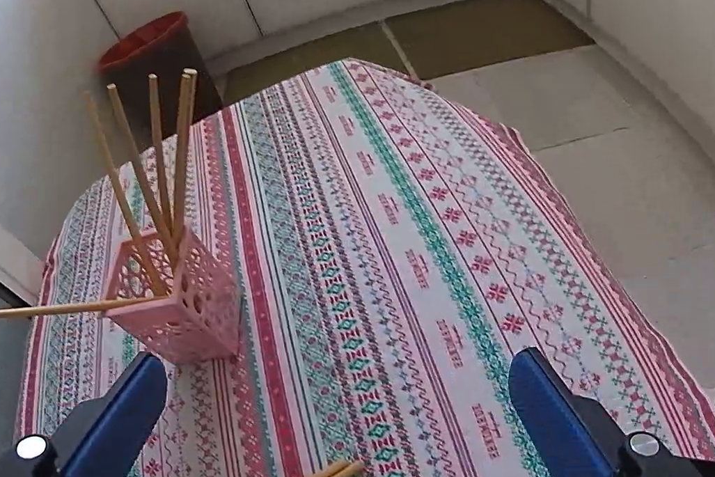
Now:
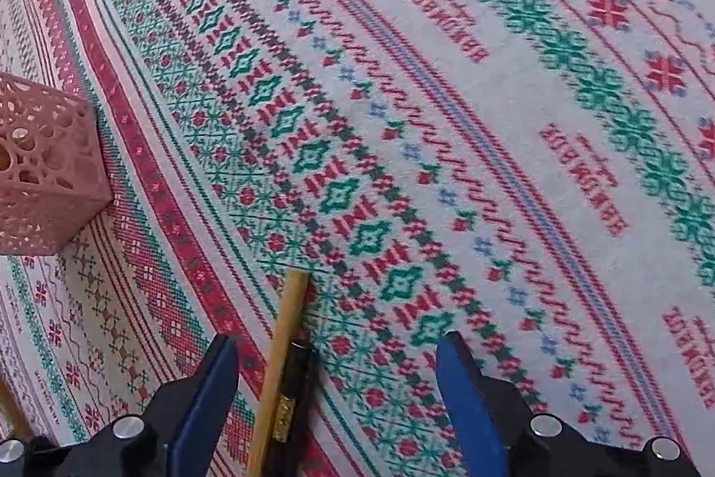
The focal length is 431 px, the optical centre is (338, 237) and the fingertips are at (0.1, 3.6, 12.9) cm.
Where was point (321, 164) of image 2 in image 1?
[368, 390]
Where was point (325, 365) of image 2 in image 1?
out of view
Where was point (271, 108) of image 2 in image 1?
[353, 354]
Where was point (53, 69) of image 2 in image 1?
[213, 246]
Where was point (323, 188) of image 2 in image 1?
[365, 401]
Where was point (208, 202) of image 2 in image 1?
[301, 385]
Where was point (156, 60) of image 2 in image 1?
[295, 292]
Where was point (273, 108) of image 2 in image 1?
[354, 354]
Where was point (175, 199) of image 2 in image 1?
[282, 375]
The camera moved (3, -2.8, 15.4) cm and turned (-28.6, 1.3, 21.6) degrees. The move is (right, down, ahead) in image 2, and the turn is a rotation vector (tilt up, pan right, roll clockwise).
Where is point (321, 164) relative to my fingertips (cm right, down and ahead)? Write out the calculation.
Same point in image 1: (368, 390)
Lens distortion: too large to triangulate
Depth ≈ 14.4 cm
Right of the camera = (x − centre x) × depth / focal length = (321 − 338) × 14.4 / 431 = -0.6 cm
Down from the camera = (y − centre y) × depth / focal length = (164 − 237) × 14.4 / 431 = -2.4 cm
Offset = (right, down, depth) − fingertips = (-0.6, -2.4, 14.4) − (0.1, 3.6, 12.9) = (-0.7, -6.0, 1.5) cm
Between the fingers? no
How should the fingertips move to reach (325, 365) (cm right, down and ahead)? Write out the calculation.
Same point in image 1: out of view, so can't triangulate
Depth ≈ 14.2 cm
Right of the camera = (x − centre x) × depth / focal length = (325 − 338) × 14.2 / 431 = -0.4 cm
Down from the camera = (y − centre y) × depth / focal length = (365 − 237) × 14.2 / 431 = 4.2 cm
Offset = (right, down, depth) − fingertips = (-0.4, 4.2, 14.2) − (0.1, 3.6, 12.9) = (-0.5, 0.6, 1.3) cm
Between the fingers? maybe
